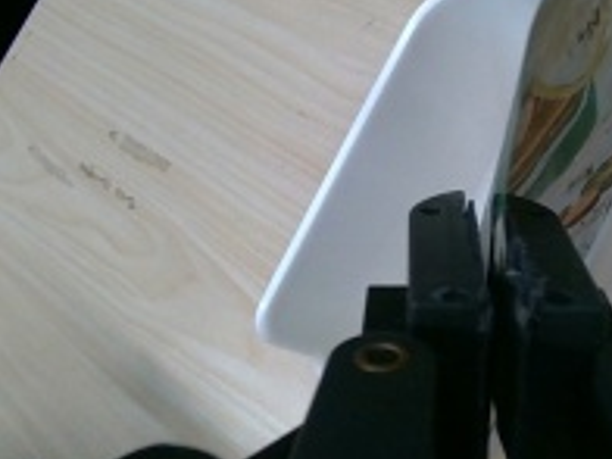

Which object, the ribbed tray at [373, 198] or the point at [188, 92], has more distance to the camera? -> point at [188, 92]
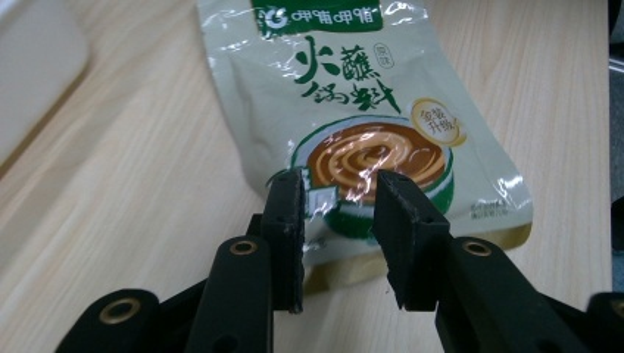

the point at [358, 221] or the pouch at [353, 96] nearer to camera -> point at [358, 221]
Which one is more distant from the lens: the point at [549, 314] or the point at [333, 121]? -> point at [333, 121]
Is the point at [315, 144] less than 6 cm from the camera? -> no
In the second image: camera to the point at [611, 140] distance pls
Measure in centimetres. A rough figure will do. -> 17
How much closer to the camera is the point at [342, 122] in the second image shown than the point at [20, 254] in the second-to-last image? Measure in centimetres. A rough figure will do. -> 26
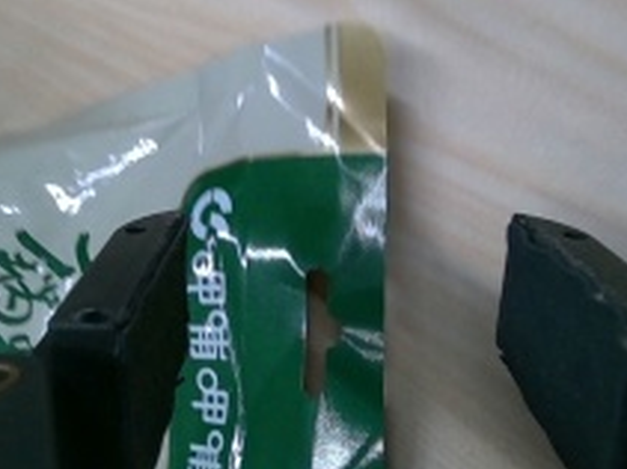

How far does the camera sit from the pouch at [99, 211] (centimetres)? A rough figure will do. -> 16
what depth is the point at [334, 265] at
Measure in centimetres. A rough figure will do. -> 13
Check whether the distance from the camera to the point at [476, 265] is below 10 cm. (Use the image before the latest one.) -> yes
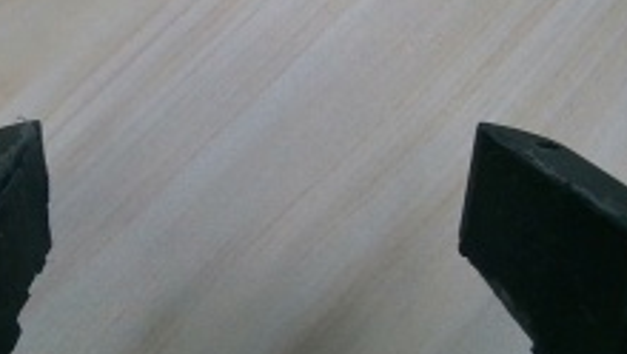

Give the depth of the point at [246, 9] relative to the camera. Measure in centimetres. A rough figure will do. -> 17
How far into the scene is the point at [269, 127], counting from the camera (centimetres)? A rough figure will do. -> 15
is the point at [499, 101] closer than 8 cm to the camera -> no
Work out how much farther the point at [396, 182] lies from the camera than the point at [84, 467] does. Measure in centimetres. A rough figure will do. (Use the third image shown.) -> 7
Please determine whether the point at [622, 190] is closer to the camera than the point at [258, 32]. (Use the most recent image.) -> yes
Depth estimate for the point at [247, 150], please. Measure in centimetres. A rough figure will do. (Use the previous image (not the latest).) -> 14
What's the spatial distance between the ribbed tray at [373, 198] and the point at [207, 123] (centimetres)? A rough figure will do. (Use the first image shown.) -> 17
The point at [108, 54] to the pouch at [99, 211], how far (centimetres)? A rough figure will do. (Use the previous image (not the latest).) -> 5
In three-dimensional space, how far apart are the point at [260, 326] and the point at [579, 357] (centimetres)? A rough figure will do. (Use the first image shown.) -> 13
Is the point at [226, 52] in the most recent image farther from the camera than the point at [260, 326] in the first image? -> no
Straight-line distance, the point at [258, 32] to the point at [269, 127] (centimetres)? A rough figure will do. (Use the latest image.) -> 3
